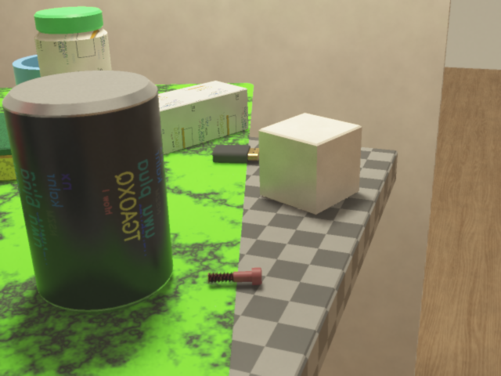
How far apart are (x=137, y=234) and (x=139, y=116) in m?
0.06

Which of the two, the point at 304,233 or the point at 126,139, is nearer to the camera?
the point at 126,139

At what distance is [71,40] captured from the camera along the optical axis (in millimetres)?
508

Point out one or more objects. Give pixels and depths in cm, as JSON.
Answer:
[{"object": "bolt", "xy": [238, 276], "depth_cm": 33.5}, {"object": "can", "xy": [91, 187], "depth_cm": 28.7}]

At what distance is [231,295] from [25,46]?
2.856ft

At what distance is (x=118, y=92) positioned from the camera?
0.29 m

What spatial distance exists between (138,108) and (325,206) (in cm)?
17.5

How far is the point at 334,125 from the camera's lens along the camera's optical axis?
430 mm

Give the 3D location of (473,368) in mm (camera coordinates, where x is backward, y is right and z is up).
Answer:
(-1577, 563, -456)

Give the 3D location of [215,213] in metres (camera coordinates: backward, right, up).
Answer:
(-0.423, -0.024, -0.017)

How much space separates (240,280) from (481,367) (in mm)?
1435

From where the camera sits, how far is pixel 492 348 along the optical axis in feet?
5.41

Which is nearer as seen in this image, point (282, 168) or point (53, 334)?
point (53, 334)

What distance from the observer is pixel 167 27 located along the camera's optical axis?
0.95 metres

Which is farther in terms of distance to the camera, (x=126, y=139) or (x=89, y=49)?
(x=89, y=49)

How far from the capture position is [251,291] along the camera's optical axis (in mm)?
334

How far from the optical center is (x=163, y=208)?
0.32 metres

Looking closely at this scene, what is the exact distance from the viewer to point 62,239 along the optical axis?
298mm
